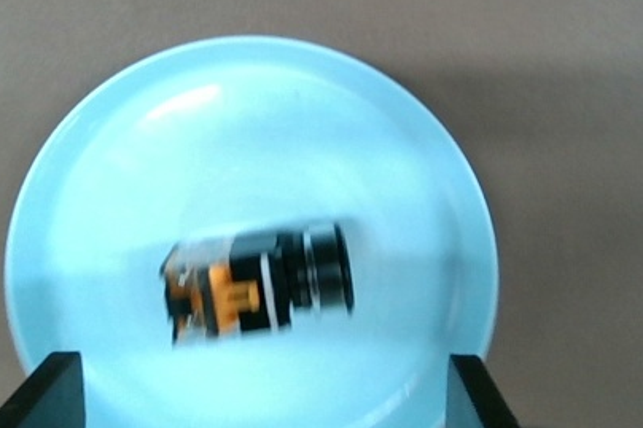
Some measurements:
1. how far from the blue plate at (253,124) are the gripper tips right now
A rough figure will do. Don't use digits.
ten centimetres
2. Compute the distance along the gripper's forward axis from the finger tips to the orange switch at (260,282). A rough figure will do. Don't use digits.
six centimetres
3. To center the gripper's aim on the orange switch at (260,282), which vertical direction in the camera picture?
up
